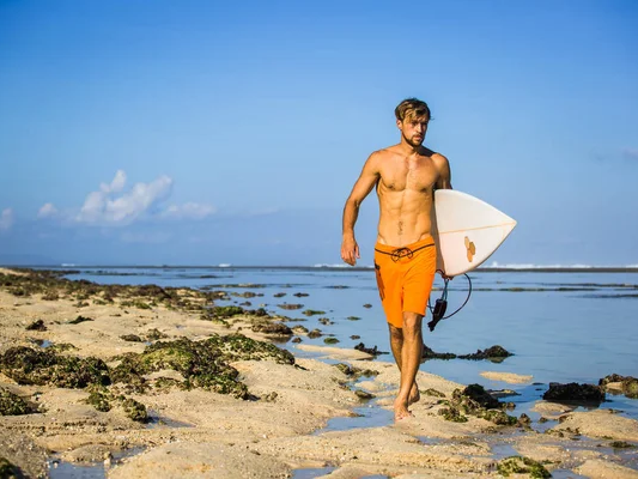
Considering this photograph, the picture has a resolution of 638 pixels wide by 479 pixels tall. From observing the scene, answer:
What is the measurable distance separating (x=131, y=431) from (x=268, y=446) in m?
1.07

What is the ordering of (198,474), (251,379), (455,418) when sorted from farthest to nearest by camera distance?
(251,379) → (455,418) → (198,474)

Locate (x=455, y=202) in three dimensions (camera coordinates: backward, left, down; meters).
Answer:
(-7.55, -1.43, -0.38)

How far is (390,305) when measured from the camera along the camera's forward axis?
275 inches

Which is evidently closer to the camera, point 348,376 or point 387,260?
point 387,260

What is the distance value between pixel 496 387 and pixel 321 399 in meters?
2.57

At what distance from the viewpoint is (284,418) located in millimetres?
6333

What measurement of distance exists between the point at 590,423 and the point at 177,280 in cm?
4290

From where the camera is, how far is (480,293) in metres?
29.8

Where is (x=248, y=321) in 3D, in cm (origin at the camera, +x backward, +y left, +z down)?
(-1573, 154, 179)

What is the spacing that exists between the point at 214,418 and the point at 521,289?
30110mm

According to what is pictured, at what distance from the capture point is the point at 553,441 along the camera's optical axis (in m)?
5.95

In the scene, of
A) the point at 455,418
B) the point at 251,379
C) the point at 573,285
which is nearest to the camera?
the point at 455,418

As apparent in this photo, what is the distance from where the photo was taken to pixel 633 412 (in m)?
7.20

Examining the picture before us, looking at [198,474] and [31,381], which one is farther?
[31,381]

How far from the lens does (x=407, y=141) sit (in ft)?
22.9

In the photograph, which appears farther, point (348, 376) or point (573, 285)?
point (573, 285)

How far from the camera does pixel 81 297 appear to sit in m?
19.6

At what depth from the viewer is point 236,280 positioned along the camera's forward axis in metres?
48.2

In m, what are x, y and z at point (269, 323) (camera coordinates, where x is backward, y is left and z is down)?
(-14.78, 1.01, 1.73)

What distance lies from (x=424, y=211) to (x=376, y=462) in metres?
2.72

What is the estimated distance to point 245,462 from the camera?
467 cm

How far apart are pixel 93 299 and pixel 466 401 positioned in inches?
546
